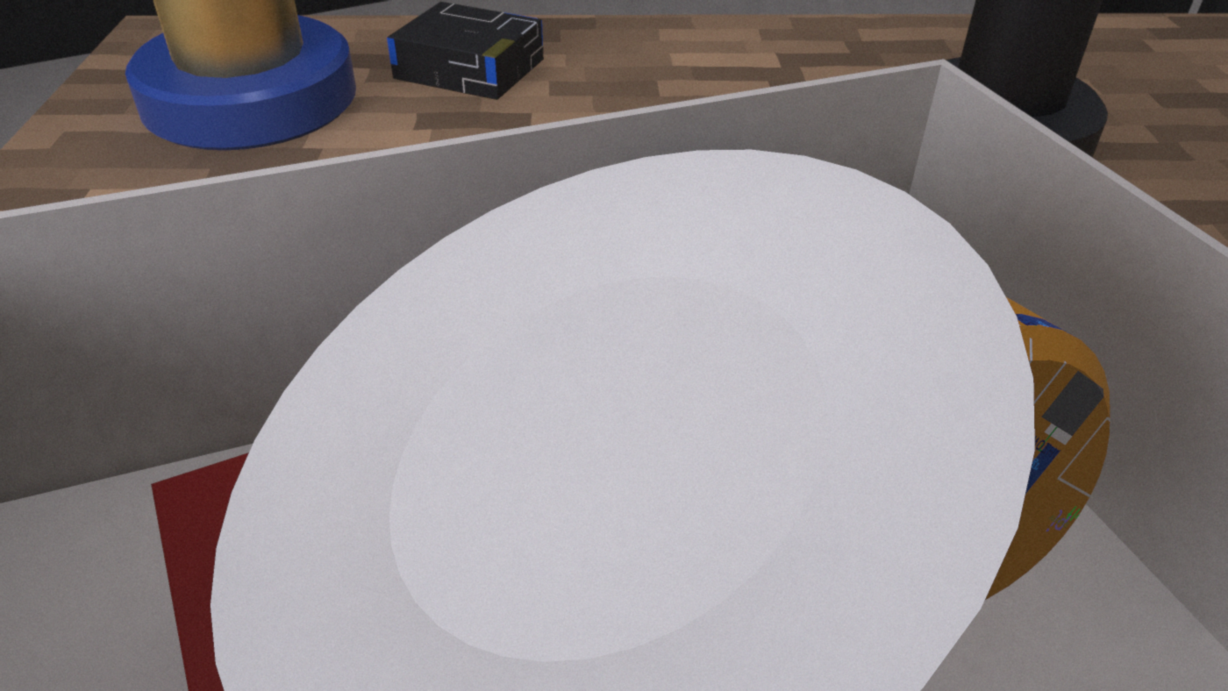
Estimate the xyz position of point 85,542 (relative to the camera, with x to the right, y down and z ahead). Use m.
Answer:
(-0.191, 0.071, 0.339)

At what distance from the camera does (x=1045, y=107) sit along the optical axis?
52.9cm

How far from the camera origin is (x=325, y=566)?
229mm

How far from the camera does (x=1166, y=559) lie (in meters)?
0.33

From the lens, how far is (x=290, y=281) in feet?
1.11

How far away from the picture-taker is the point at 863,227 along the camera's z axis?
24.0cm

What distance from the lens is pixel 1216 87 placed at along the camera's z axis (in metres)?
0.64

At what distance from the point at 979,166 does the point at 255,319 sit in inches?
11.18

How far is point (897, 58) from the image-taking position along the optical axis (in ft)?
2.21

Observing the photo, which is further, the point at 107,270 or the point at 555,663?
the point at 107,270

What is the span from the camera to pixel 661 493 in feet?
0.71

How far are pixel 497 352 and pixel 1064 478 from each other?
0.510 feet

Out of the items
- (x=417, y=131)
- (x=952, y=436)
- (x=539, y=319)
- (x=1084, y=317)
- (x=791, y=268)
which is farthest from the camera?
(x=417, y=131)

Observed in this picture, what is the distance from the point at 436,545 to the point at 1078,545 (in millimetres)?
243

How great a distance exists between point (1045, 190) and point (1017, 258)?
3.1 cm

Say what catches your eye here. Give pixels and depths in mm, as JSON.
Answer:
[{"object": "plate", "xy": [642, 449], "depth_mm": 227}]

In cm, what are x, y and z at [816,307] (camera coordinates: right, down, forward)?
(5.1, -1.0, 23.5)
